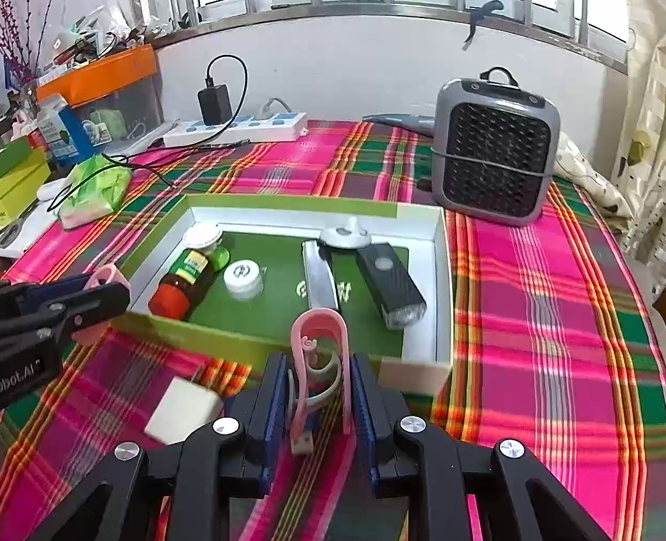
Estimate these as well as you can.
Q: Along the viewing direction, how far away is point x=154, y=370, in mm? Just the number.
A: 193
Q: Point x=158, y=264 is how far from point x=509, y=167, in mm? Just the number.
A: 320
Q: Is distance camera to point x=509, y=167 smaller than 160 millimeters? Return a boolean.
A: False
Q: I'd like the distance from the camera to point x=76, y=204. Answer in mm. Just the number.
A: 314
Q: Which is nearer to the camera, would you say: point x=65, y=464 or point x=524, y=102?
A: point x=65, y=464
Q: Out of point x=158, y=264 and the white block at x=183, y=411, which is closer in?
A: white block at x=183, y=411
